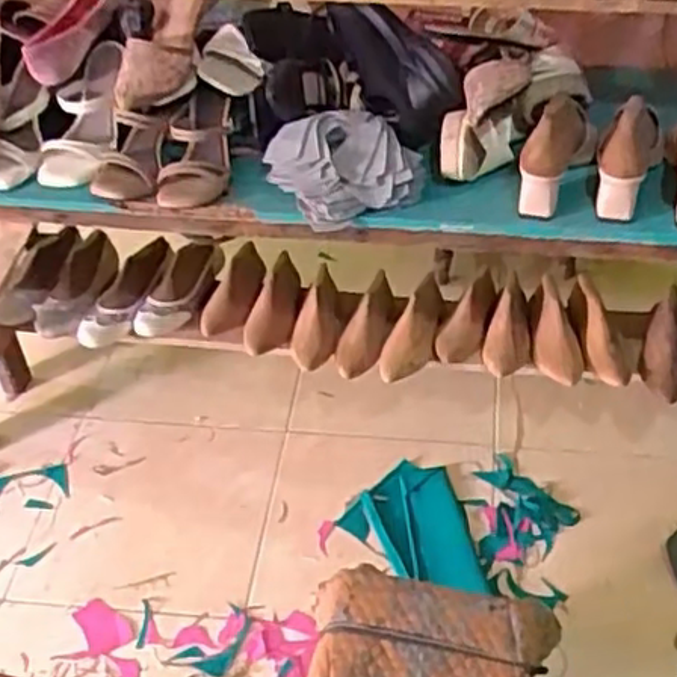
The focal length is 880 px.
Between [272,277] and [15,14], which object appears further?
[272,277]

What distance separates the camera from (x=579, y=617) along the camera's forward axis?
1.42m

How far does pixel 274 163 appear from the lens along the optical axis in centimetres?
119.9

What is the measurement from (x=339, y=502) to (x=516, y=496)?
32.7cm

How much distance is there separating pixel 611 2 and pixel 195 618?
1.11m

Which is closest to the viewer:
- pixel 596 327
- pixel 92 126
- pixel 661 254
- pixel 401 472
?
pixel 661 254

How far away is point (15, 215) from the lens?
130.6cm

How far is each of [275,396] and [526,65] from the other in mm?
884

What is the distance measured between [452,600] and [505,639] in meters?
0.09

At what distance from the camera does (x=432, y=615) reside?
3.726 ft

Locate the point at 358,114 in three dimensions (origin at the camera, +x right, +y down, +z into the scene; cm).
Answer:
(3.1, -31.2, 126.5)

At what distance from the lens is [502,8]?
1.18 metres

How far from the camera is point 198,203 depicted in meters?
1.21

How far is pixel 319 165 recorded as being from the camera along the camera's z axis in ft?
3.83

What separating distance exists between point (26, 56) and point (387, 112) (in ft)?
1.67

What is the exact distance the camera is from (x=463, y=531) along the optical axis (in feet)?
5.14

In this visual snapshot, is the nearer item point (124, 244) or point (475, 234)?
point (475, 234)

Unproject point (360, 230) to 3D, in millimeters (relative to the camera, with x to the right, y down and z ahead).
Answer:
(31, -143, 1197)

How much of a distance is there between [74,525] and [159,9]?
885 millimetres

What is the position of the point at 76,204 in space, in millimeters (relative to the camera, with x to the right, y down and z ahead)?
(-357, -181, 1258)

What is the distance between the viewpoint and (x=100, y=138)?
50.96 inches

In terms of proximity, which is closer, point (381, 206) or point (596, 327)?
point (381, 206)

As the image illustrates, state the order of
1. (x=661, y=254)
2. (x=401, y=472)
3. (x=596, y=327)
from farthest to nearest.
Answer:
(x=401, y=472) → (x=596, y=327) → (x=661, y=254)
